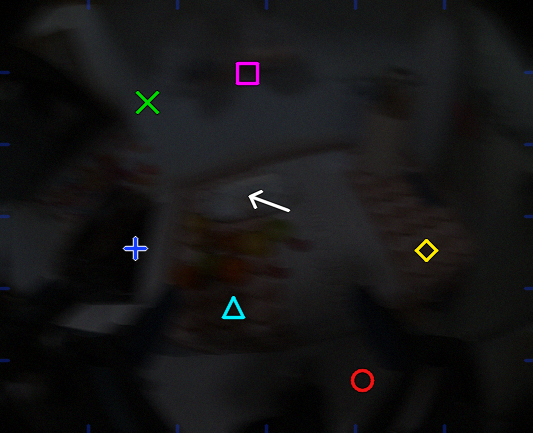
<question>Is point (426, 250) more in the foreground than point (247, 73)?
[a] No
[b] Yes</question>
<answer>[b] Yes</answer>
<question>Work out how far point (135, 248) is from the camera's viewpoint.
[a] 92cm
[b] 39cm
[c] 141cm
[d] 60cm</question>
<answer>[d] 60cm</answer>
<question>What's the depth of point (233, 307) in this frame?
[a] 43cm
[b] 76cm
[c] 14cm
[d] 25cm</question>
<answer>[a] 43cm</answer>
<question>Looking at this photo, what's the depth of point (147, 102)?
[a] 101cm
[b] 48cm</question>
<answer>[b] 48cm</answer>
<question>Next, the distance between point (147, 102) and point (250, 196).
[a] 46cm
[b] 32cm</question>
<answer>[a] 46cm</answer>
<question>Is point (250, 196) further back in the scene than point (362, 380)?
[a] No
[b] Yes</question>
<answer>[a] No</answer>
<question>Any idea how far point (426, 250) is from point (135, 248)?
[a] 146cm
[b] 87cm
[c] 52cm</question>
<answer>[b] 87cm</answer>
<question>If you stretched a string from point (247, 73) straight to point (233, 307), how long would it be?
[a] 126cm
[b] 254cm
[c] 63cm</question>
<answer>[c] 63cm</answer>
